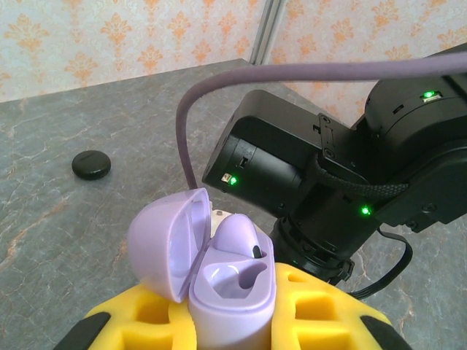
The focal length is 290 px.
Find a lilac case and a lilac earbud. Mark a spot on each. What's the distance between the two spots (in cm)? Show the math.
Lilac case: at (228, 284), depth: about 7.3 cm
Lilac earbud: at (236, 237), depth: about 8.1 cm
Gap in the image plane: about 1.0 cm
Depth gap = 8.1 - 7.3 = 0.8 cm
Distance = sqrt(gap in the image plane^2 + depth gap^2) = sqrt(1.0^2 + 0.8^2) = 1.3 cm
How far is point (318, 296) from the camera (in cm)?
6.8
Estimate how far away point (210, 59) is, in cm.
73.5
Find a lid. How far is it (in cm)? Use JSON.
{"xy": [169, 233], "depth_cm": 6.1}
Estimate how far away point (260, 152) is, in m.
0.168
